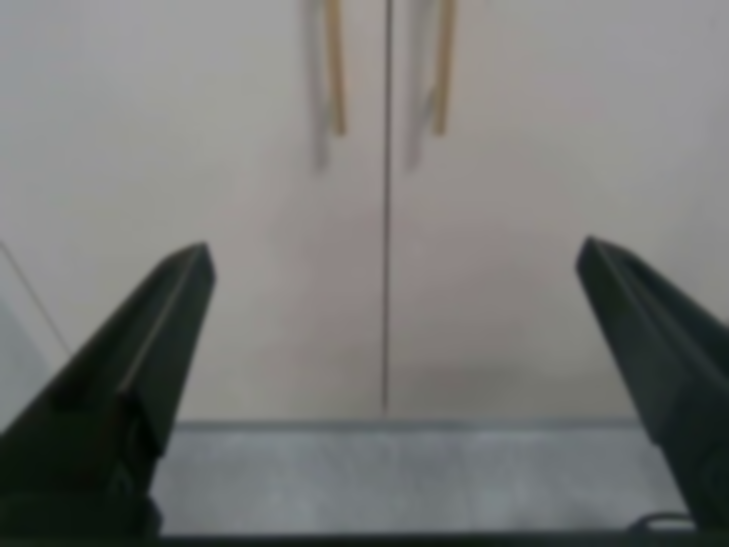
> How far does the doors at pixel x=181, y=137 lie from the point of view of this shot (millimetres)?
Approximately 425 millimetres.
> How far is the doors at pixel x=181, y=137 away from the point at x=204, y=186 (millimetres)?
~50 millimetres
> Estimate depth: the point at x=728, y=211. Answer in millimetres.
Approximately 481 millimetres.
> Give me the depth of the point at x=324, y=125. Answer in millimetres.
About 419 millimetres from the camera.
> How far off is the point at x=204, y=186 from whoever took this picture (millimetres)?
459 millimetres.
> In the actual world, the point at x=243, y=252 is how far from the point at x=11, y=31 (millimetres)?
That's roughly 258 millimetres.
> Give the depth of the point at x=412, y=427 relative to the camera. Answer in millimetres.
Around 842 millimetres.
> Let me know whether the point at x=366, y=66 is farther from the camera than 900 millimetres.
No
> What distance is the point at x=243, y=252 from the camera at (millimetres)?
The camera is 514 millimetres from the point at x=243, y=252.
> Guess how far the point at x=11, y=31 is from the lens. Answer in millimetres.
The point at x=11, y=31 sits about 367 millimetres away.
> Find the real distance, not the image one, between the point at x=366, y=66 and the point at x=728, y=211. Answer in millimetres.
That's roughly 379 millimetres.
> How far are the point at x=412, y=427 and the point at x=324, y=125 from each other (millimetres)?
That's roughly 585 millimetres.
